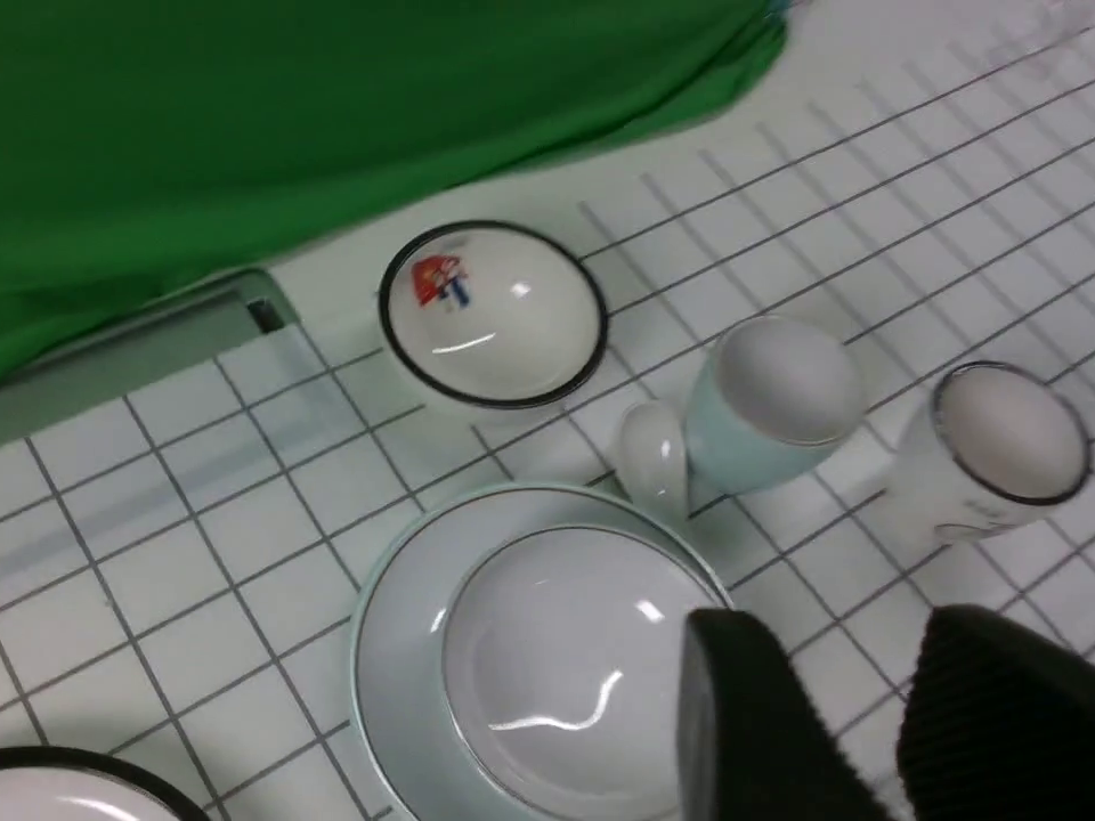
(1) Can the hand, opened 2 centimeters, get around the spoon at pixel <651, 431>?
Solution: No
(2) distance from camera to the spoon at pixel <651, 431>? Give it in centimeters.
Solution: 51
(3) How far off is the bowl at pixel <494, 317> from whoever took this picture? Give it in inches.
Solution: 21
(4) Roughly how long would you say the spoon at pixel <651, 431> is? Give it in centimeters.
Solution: 6
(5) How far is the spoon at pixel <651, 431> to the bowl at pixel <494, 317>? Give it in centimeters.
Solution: 10
